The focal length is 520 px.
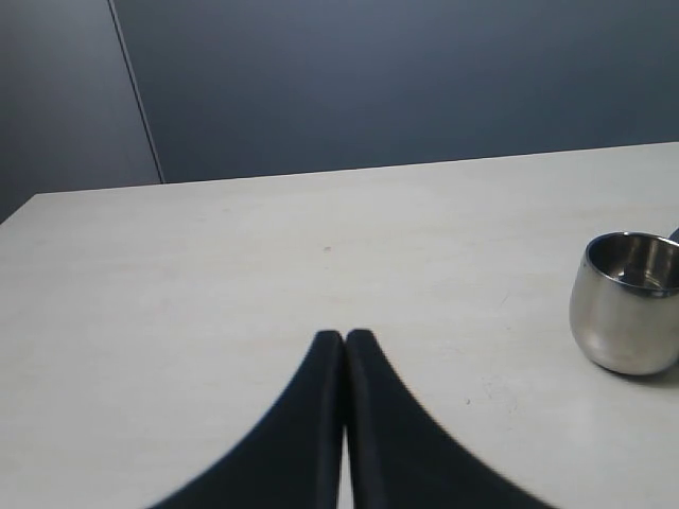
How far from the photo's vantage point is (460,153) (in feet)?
3.302

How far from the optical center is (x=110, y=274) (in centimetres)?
54.6

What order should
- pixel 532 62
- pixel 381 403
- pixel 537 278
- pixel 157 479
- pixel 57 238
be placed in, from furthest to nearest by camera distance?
pixel 532 62
pixel 57 238
pixel 537 278
pixel 157 479
pixel 381 403

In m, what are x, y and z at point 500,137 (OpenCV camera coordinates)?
(0.307, -0.177, 0.988)

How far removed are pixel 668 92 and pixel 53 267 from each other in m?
1.007

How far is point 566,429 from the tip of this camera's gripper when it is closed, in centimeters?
27.5

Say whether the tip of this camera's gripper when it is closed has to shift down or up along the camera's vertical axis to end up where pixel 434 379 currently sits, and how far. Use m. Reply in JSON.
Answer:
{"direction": "down", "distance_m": 0.076}

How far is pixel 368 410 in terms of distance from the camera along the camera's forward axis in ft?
0.272

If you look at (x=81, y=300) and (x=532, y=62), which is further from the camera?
(x=532, y=62)

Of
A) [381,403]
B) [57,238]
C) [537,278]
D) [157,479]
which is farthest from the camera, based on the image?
[57,238]

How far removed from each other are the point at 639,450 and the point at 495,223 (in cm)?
29.4

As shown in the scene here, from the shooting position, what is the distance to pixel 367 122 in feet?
3.178

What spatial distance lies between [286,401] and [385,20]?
2.893 ft

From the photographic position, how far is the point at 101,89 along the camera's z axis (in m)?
0.913

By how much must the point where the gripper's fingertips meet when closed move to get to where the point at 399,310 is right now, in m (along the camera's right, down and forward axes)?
(0.052, 0.037, 0.333)

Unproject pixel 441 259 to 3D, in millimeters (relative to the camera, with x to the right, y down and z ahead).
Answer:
(104, 28, 519)

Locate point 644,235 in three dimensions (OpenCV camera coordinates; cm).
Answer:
(23.1, 0.4, 39.7)

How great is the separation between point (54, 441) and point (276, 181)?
43.3 cm

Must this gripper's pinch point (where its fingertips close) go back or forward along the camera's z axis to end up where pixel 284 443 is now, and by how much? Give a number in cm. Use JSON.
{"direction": "back", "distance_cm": 4.7}

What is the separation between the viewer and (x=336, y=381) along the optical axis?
0.093 m

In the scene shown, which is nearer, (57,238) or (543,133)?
(57,238)

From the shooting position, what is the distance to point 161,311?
0.481 m

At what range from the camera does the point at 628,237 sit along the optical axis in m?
0.400

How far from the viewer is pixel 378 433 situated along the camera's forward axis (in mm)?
76

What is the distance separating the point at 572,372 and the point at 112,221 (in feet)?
1.766

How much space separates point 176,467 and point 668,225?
1.708ft

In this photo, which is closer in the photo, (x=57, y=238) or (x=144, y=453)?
(x=144, y=453)
